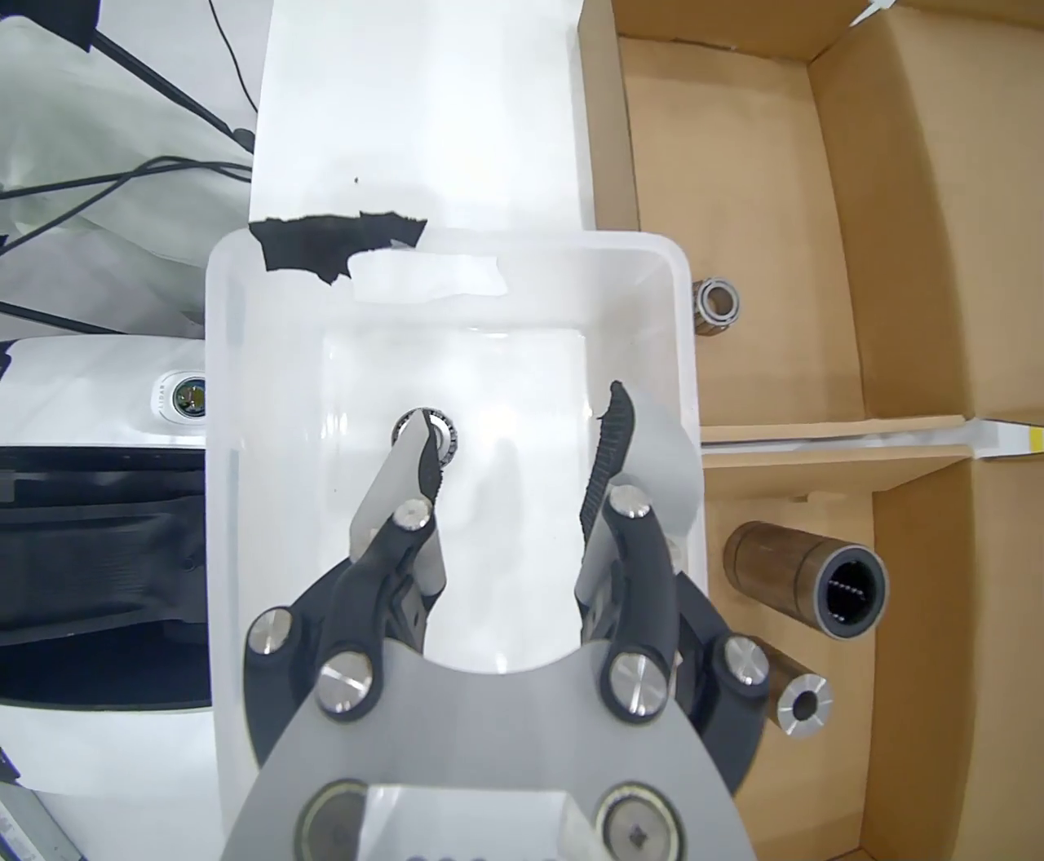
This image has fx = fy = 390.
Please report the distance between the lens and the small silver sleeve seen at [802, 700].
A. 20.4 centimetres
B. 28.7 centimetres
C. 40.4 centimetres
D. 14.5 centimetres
A. 20.4 centimetres
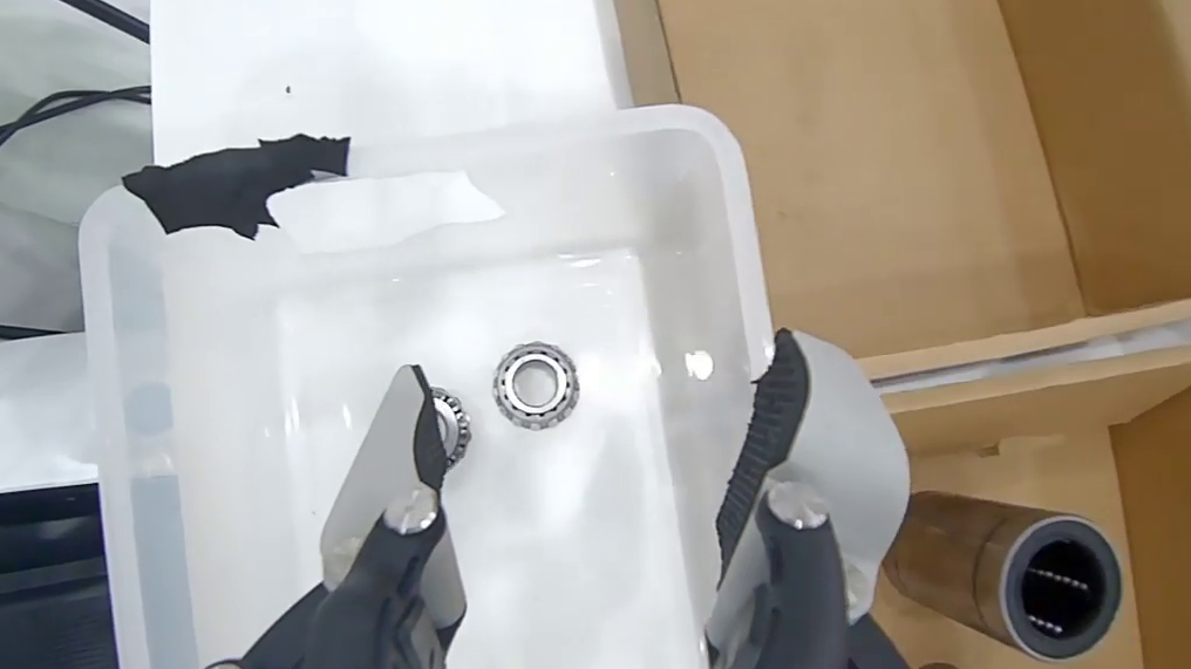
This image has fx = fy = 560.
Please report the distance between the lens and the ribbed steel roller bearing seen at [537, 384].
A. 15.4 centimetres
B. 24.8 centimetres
B. 24.8 centimetres
